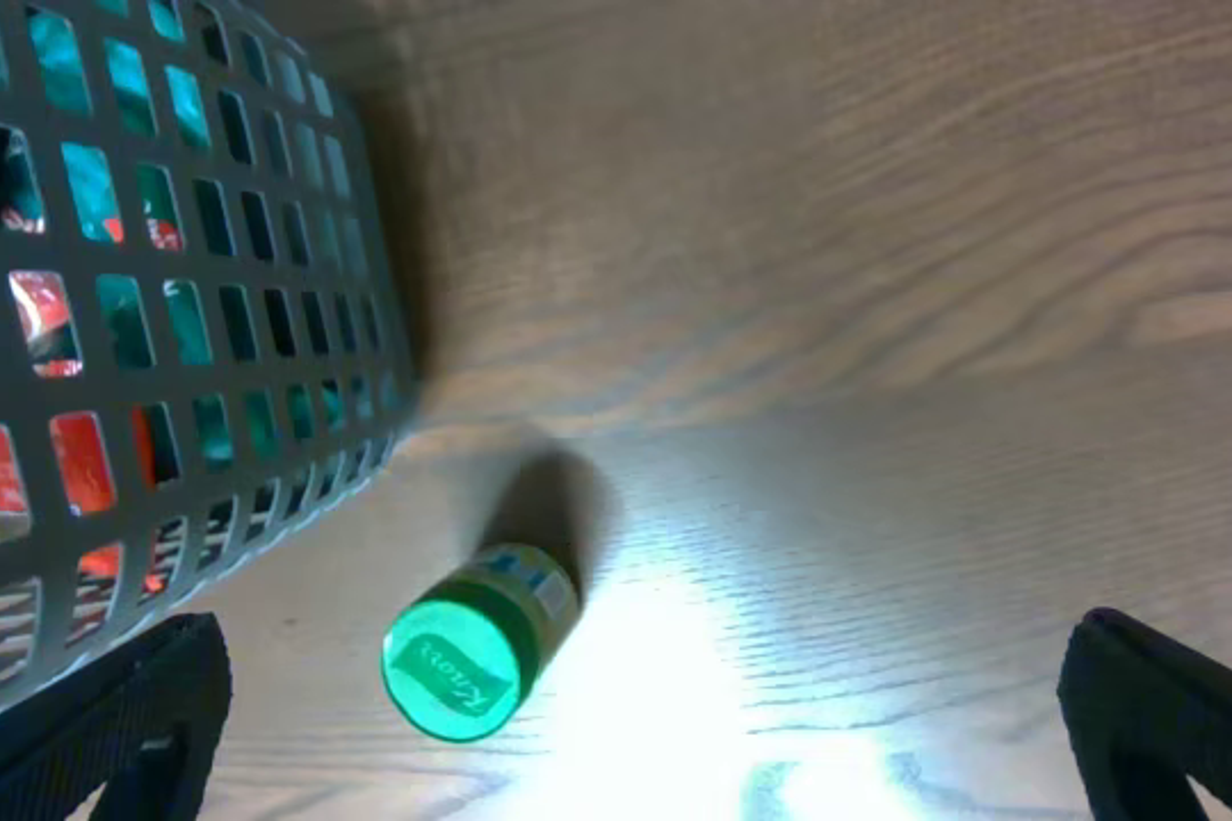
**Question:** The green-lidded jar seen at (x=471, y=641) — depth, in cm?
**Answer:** About 31.2 cm

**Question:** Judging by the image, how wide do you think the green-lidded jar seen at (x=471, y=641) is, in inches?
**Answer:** About 2.3 in

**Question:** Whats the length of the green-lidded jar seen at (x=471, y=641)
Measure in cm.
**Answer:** About 9.8 cm

